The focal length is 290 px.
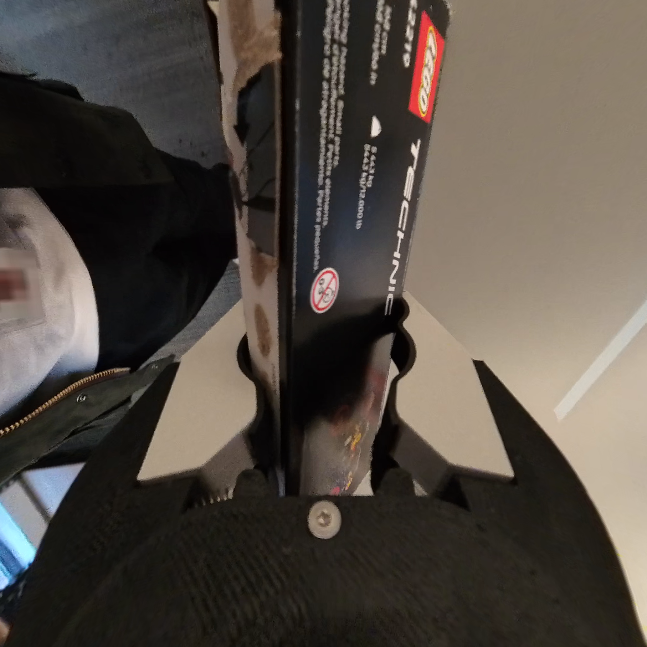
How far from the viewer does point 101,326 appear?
327mm

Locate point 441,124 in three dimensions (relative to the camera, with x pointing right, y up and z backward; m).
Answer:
(0.136, 0.227, -0.321)

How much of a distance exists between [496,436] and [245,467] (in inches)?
2.41

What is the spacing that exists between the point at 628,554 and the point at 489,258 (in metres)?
0.625

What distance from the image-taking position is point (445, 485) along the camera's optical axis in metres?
0.063

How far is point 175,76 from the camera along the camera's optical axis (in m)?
0.949

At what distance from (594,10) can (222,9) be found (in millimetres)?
449

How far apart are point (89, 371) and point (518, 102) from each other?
0.574 metres

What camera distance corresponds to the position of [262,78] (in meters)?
0.055

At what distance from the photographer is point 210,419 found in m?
0.074

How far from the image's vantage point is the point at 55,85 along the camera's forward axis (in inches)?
12.82

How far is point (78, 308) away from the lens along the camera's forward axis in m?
0.294

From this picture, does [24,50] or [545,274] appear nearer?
[545,274]

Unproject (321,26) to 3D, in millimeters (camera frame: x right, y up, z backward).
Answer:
(0, 56, -53)

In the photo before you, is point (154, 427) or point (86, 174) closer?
point (154, 427)

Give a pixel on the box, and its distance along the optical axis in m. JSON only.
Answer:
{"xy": [357, 163], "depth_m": 0.073}

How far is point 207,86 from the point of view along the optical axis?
3.123ft

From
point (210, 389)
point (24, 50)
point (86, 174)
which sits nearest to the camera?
point (210, 389)
